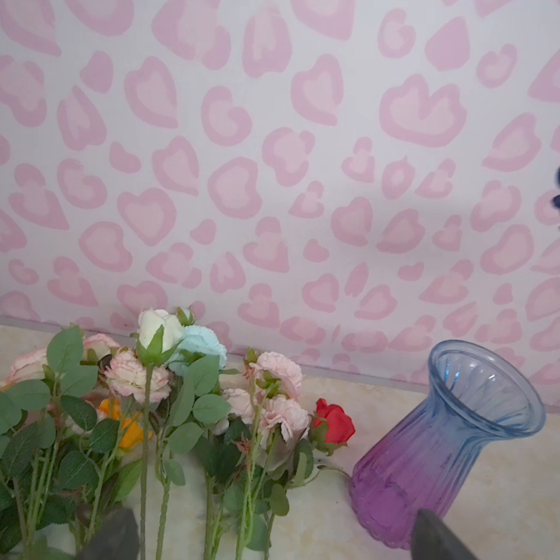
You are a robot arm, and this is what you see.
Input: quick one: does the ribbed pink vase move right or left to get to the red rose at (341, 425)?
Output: left
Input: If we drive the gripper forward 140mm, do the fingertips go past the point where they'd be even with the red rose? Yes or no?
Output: no
